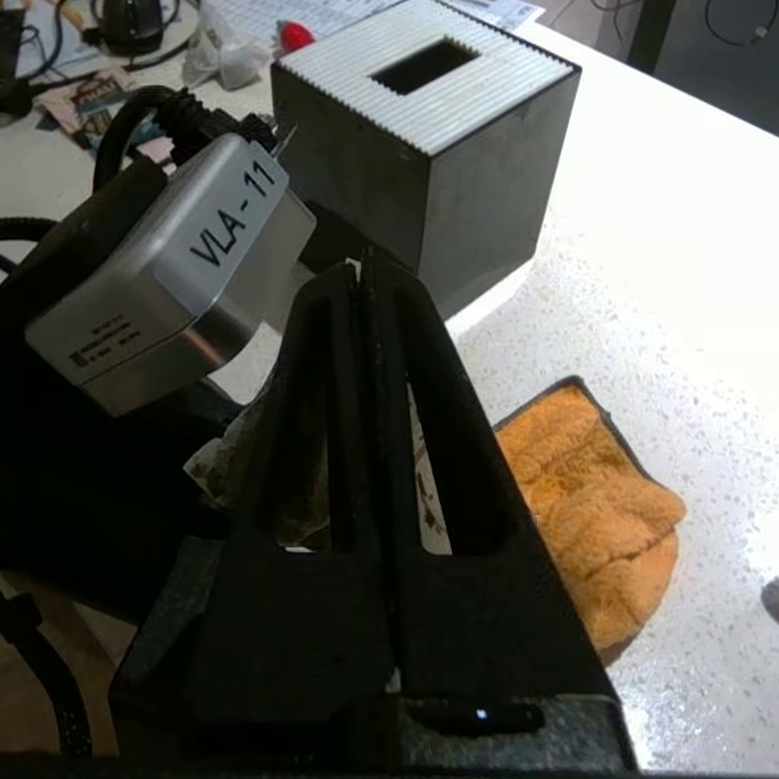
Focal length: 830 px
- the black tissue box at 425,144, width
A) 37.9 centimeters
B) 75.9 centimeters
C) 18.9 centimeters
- C)
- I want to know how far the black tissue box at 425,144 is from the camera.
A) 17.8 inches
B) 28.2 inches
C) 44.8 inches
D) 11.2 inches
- A)
